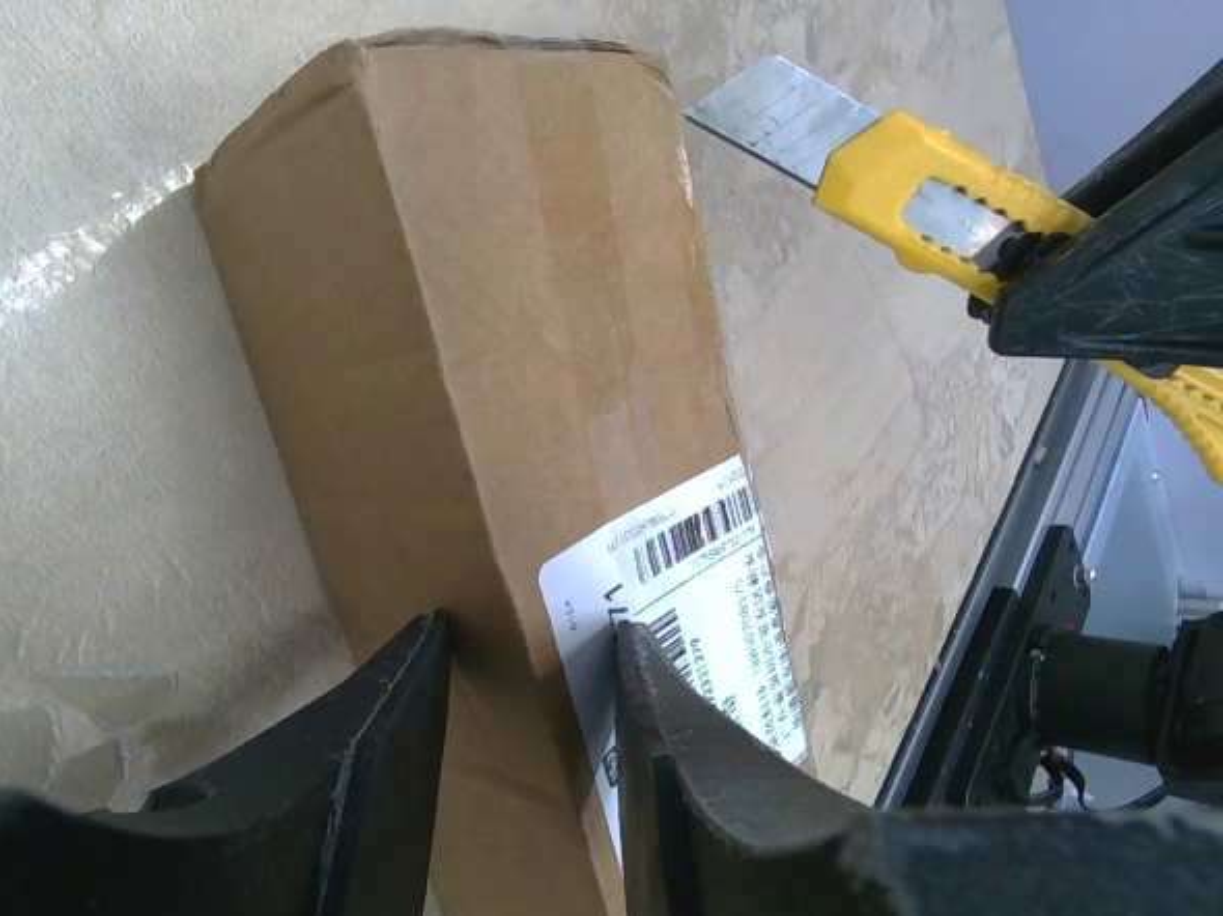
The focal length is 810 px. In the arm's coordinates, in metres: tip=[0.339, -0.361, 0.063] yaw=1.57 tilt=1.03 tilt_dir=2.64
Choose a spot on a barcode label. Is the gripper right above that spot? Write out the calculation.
Barcode label: pixel (722, 517)
Going straight down, the gripper lands at: (528, 637)
Error right in the image ≈ 0.042 m
Error up in the image ≈ 0.022 m
Image right, in the arm's axes = (cos(yaw), sin(yaw)) = (cos(1.57), sin(1.57)) = (0.001, 1.000)
Image up, in the arm's axes = (-sin(yaw), cos(yaw)) = (-1.000, 0.001)
Move = error right × image right + error up × image up = 0.042 × (0.001, 1.000) + 0.022 × (-1.000, 0.001) = (-0.022, 0.042) m
New position = tip + move = (0.339, -0.361) + (-0.022, 0.042) = (0.317, -0.319) m
Length of the move = √((-0.022)² + 0.042²) = 0.047 m
Lined up (within 0.02 m)? 0.047 ≥ 0.02, so no
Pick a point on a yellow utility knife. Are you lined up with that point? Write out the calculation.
Yellow utility knife: pixel (888, 175)
Going straight down, the gripper lands at: (528, 637)
Error right in the image ≈ 0.061 m
Error up in the image ≈ 0.090 m
Image right, in the arm's axes = (cos(yaw), sin(yaw)) = (cos(1.57), sin(1.57)) = (0.001, 1.000)
Image up, in the arm's axes = (-sin(yaw), cos(yaw)) = (-1.000, 0.001)
Move = error right × image right + error up × image up = 0.061 × (0.001, 1.000) + 0.090 × (-1.000, 0.001) = (-0.090, 0.061) m
New position = tip + move = (0.339, -0.361) + (-0.090, 0.061) = (0.249, -0.300) m
Length of the move = √((-0.090)² + 0.061²) = 0.109 m
Lined up (within 0.02 m)? 0.109 ≥ 0.02, so no
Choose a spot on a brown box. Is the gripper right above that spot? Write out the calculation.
Brown box: pixel (450, 222)
Going straight down, the gripper lands at: (528, 637)
Error right in the image ≈ -0.026 m
Error up in the image ≈ 0.066 m
Image right, in the arm's axes = (cos(yaw), sin(yaw)) = (cos(1.57), sin(1.57)) = (0.001, 1.000)
Image up, in the arm's axes = (-sin(yaw), cos(yaw)) = (-1.000, 0.001)
Move = error right × image right + error up × image up = -0.026 × (0.001, 1.000) + 0.066 × (-1.000, 0.001) = (-0.066, -0.026) m
New position = tip + move = (0.339, -0.361) + (-0.066, -0.026) = (0.273, -0.387) m
Length of the move = √((-0.066)² + (-0.026)²) = 0.071 m
Lined up (within 0.02 m)? 0.071 ≥ 0.02, so no
